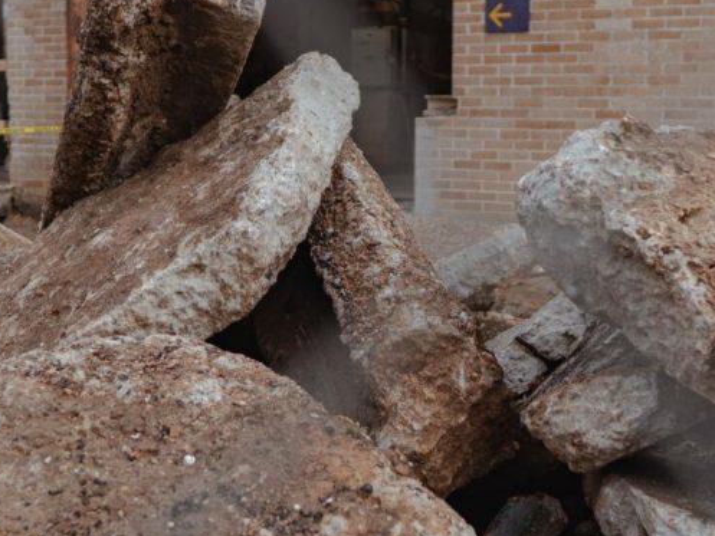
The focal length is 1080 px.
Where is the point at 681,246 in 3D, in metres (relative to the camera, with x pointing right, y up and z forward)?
(0.50, 0.04, 1.68)

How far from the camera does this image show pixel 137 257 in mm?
2348

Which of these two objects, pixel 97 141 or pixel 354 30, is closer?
pixel 97 141

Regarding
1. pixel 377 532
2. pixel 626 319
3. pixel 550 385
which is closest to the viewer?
pixel 377 532

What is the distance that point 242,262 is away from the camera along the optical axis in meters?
2.17

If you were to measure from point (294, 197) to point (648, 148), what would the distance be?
0.74 metres

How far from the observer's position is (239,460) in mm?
1547

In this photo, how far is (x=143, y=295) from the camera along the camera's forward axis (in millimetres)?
2118

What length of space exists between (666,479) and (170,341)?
0.91 metres

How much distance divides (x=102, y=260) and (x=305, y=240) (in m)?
0.48

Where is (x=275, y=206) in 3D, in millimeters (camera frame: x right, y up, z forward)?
(-170, 129, 2218)

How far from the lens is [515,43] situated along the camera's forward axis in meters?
5.63

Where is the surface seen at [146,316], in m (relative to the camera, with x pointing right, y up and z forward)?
(-0.41, -0.09, 2.11)

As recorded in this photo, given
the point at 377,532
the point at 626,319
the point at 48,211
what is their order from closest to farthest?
the point at 377,532, the point at 626,319, the point at 48,211

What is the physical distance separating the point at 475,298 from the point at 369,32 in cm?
645

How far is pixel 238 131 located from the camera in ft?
8.74

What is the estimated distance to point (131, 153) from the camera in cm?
297

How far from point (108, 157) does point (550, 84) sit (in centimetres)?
320

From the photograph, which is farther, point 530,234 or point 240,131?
point 240,131

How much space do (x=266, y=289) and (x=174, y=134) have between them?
86 cm

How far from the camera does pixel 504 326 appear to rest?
9.54ft

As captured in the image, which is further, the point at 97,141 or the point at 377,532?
the point at 97,141

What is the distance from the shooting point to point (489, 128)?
19.0 feet
